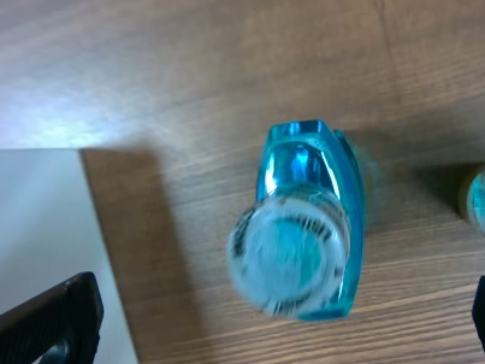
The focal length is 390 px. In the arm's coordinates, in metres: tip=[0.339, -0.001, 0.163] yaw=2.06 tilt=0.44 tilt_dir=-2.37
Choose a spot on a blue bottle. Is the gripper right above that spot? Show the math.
Blue bottle: at (301, 223)
Going straight down, the gripper lands at: (300, 281)
Error right in the image ≈ 0.000 m
Error up in the image ≈ 0.016 m
Image right, in the arm's axes = (cos(yaw), sin(yaw)) = (cos(2.06), sin(2.06)) = (-0.470, 0.883)
Image up, in the arm's axes = (-sin(yaw), cos(yaw)) = (-0.883, -0.470)
Move = error right · image right + error up · image up = 0.000 · (-0.470, 0.883) + 0.016 · (-0.883, -0.470) = (-0.014, -0.008) m
New position = tip + move = (0.339, -0.001) + (-0.014, -0.008) = (0.325, -0.009) m
Distance to move = √((-0.014)² + (-0.008)²) = 0.016 m
Lined up (within 0.02 m)? 0.016 < 0.02, so yes
